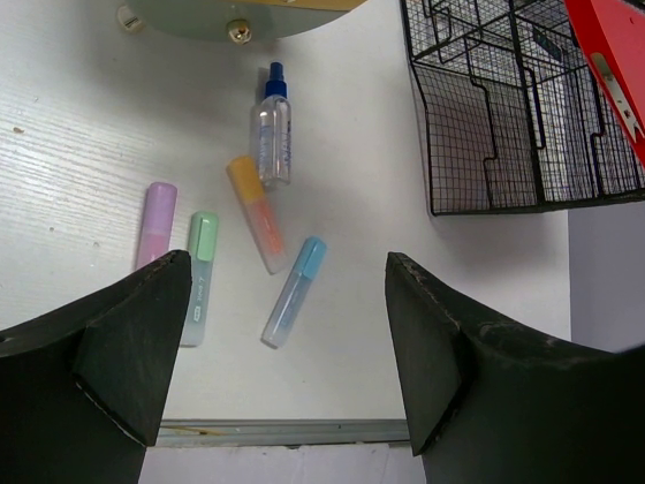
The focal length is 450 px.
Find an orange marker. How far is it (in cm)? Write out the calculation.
Position in the image: (243, 173)
Opposite edges: (237, 158), (280, 268)
Size in the image = sqrt((280 - 237)^2 + (268 - 158)^2) = 118 px
Physical size: about 11.7 cm
Depth = focal length * physical size / size in the image = 450 * 11.7 / 118 = 44.6 cm
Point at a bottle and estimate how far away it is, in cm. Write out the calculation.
Position in the image: (271, 118)
Opposite edges: (271, 63), (271, 187)
Size in the image = 187 - 63 = 124 px
Physical size: about 13.0 cm
Depth = focal length * physical size / size in the image = 450 * 13.0 / 124 = 47.2 cm
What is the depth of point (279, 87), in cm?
46.3
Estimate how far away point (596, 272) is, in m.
0.805
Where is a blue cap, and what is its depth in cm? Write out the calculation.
Position in the image: (312, 254)
Opposite edges: (303, 274), (319, 239)
Size in the image = sqrt((319 - 303)^2 + (274 - 239)^2) = 38 px
Physical size: about 4.2 cm
Depth = focal length * physical size / size in the image = 450 * 4.2 / 38 = 49.7 cm
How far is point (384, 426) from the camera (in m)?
0.509
